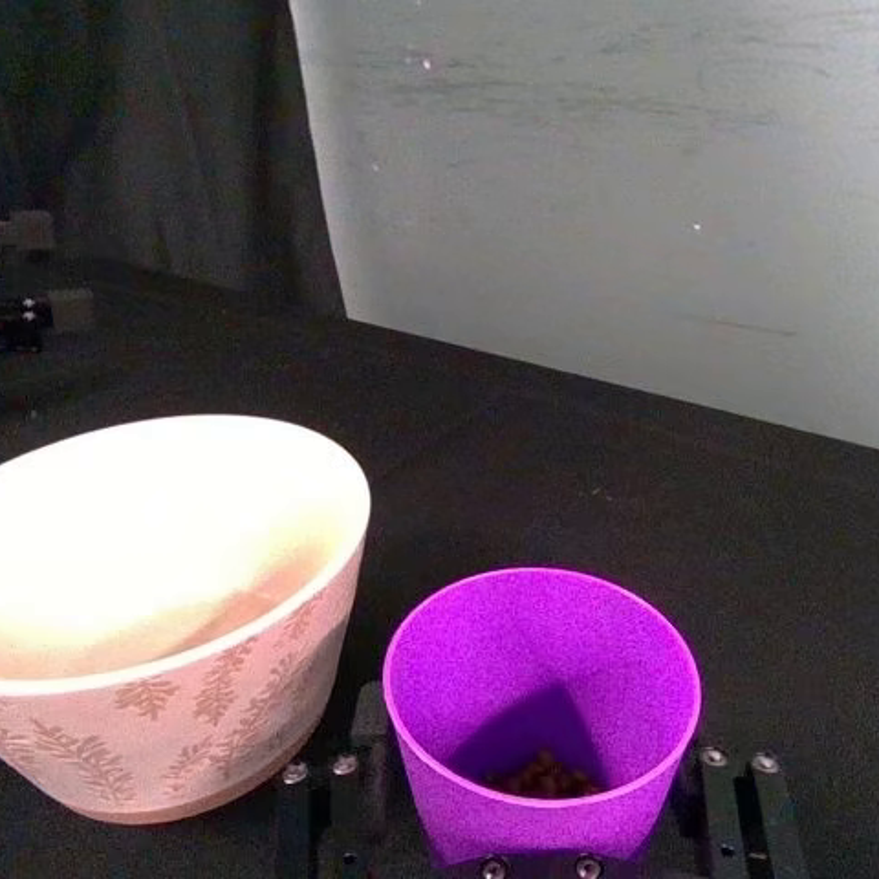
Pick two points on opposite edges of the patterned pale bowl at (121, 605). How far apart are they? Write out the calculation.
Physical size ~ 13.2 cm
Edge pixels: (129, 425), (129, 823)
Size in the image = 823 - 425 = 398 px
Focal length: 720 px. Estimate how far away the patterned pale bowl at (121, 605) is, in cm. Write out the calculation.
Depth = focal length * physical size / size in the image = 720 * 13.2 / 398 = 23.9 cm
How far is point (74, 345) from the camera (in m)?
0.559
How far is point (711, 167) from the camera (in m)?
0.659
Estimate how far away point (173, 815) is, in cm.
19.9
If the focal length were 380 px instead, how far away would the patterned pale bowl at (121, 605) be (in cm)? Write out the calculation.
Depth = focal length * physical size / size in the image = 380 * 13.2 / 398 = 12.6 cm
